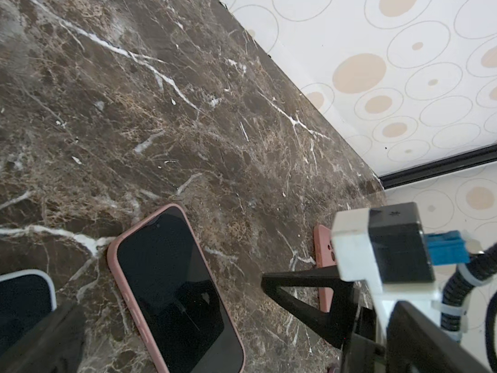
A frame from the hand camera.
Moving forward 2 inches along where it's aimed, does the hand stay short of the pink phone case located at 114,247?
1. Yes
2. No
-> 1
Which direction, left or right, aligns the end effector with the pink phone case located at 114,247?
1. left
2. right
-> 1
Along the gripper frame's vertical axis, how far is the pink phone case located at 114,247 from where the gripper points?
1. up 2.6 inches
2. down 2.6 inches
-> 2
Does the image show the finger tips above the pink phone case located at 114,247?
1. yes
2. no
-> 2
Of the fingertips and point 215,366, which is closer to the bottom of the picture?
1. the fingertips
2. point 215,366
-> 2
